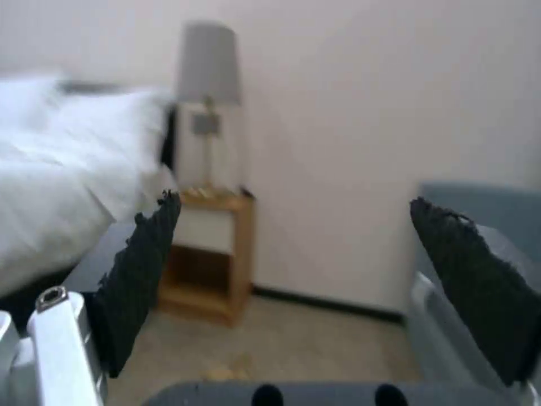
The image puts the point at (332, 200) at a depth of 144 cm.
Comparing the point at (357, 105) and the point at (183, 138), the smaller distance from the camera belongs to the point at (357, 105).
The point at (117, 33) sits 162 cm from the camera.
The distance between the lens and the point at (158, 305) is 133 cm.
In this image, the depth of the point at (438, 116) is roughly 129 cm.
